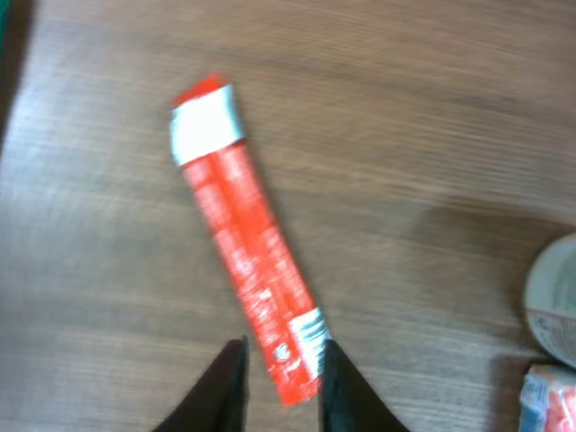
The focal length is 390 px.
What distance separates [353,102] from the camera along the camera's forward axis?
187 mm

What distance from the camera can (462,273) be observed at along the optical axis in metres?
0.19

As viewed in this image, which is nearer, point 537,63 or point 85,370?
point 85,370

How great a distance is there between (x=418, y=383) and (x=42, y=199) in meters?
0.20

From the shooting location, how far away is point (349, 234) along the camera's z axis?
0.617 ft

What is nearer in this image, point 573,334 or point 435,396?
point 573,334

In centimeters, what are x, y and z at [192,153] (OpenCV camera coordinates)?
(-4.1, -2.7, 16.8)

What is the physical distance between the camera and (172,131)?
179 millimetres

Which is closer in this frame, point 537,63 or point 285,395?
point 285,395

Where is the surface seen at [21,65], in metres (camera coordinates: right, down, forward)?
(-0.120, -0.068, 0.172)

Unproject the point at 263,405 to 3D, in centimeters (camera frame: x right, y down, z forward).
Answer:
(-1.2, 9.0, 18.5)

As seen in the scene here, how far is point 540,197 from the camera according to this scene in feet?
0.65

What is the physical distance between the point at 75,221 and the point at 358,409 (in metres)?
0.16

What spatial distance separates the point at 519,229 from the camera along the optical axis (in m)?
0.20

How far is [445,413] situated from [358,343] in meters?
0.06

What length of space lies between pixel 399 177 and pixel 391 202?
0.01 meters

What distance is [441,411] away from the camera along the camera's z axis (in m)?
0.19

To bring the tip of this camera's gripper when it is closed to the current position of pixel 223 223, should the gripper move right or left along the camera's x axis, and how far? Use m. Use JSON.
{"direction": "left", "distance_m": 0.027}

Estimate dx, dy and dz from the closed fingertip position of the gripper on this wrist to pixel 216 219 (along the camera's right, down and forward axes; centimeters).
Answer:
(-3.0, -3.3, 7.7)

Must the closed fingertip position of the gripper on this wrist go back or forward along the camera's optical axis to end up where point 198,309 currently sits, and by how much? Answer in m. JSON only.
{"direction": "forward", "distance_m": 0.086}

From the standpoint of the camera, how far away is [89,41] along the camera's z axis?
0.573 ft

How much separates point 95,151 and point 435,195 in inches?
6.38

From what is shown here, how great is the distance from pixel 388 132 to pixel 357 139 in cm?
1.6

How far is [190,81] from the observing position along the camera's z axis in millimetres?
180

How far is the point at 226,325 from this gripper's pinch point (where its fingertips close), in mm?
93
